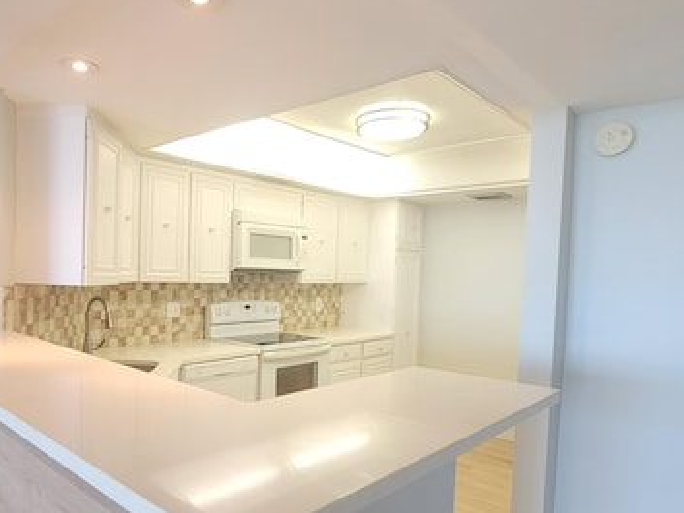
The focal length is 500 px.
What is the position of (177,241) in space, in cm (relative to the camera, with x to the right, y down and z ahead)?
(-117, -10, 335)

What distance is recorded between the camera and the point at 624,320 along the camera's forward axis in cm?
223

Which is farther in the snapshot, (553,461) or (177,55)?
(553,461)

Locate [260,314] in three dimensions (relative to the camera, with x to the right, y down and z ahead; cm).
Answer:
(-74, 52, 424)

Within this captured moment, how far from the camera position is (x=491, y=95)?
2.23 m

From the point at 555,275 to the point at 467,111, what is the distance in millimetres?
1478

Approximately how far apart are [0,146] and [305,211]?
265 cm

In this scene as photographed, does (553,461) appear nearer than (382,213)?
Yes

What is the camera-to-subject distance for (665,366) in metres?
2.15

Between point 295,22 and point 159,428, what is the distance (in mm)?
1209

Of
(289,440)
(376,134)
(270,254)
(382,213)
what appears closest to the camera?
(289,440)

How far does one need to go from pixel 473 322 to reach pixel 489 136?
1883 mm

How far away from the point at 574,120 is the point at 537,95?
29 centimetres

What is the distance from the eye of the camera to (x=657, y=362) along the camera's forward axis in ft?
7.10

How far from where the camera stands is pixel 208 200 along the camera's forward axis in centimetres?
356

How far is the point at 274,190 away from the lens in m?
4.10

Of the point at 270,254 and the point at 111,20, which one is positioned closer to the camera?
the point at 111,20

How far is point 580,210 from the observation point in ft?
7.68

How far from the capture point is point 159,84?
1.95 m

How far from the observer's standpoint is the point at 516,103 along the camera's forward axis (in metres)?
2.31

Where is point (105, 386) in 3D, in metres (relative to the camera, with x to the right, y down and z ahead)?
(-0.69, 0.38, 1.32)

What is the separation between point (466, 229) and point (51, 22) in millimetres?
4314

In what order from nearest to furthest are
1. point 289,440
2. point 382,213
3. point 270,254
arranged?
point 289,440
point 270,254
point 382,213
